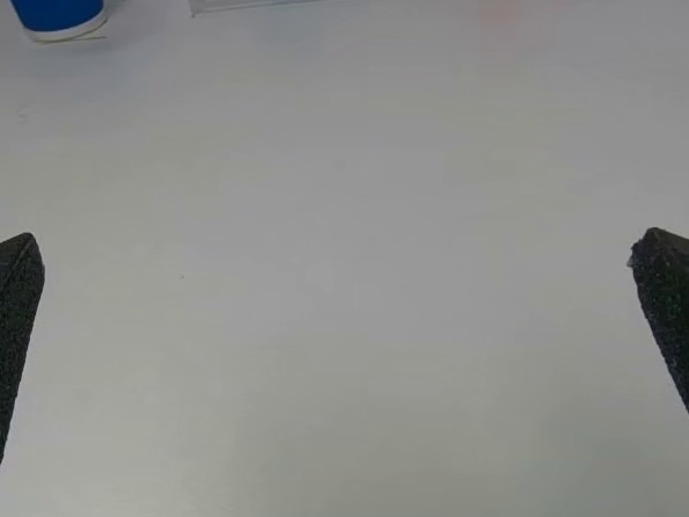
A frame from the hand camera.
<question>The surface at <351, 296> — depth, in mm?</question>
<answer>296 millimeters.</answer>
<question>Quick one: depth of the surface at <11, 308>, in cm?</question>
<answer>10.3 centimeters.</answer>
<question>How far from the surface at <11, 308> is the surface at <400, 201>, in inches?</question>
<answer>9.8 inches.</answer>
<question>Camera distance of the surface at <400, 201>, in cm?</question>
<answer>33.9 centimeters.</answer>
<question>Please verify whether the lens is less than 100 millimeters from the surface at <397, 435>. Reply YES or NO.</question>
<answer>NO.</answer>
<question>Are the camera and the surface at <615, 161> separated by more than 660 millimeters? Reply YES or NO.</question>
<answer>NO.</answer>
